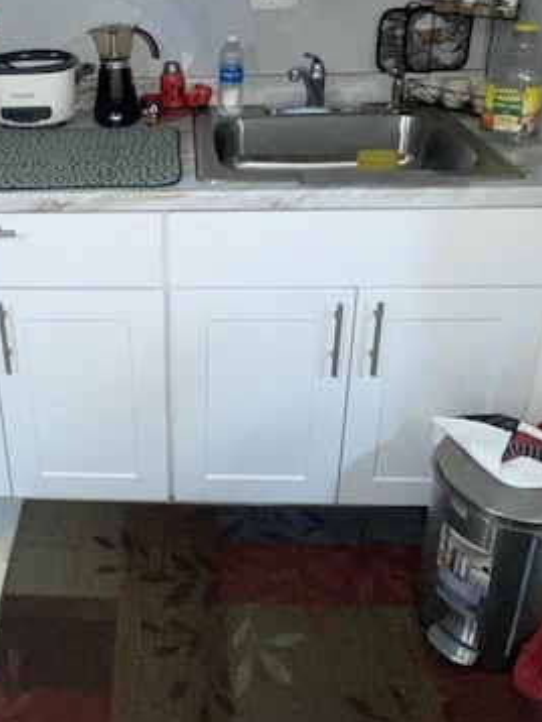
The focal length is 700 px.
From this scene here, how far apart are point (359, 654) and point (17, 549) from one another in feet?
2.61

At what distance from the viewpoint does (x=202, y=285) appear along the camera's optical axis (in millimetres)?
1477

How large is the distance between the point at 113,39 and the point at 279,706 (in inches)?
57.8

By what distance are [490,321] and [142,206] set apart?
2.54ft

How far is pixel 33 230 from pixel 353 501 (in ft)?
3.28

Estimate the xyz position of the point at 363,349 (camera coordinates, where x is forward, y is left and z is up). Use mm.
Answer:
(1614, -187, 41)

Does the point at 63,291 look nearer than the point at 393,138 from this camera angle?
Yes

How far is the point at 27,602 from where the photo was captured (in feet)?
5.50

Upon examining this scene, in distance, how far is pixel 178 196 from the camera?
4.40ft

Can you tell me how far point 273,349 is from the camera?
5.24 ft

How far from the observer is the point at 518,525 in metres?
1.44

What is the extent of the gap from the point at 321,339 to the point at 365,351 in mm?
98

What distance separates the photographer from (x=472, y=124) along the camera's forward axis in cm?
174

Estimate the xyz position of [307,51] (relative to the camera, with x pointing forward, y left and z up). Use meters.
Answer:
(1.79, -0.10, 0.83)

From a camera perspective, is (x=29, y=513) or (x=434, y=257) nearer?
(x=434, y=257)

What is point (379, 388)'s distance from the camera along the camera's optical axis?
5.50ft

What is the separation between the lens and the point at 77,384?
1584 millimetres

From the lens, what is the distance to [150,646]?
164cm

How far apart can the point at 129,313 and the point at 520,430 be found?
31.2 inches

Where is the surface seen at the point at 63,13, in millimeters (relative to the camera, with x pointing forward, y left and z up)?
(1644, 541, 916)

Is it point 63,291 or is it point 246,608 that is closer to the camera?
point 63,291
